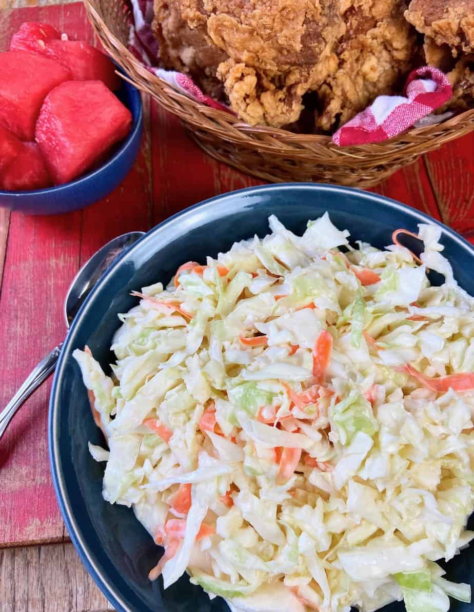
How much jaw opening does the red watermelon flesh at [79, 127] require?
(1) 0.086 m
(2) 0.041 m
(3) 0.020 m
2
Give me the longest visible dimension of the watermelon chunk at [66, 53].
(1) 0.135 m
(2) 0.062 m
2
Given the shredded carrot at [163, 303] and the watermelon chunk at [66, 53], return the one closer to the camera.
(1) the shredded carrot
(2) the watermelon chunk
1
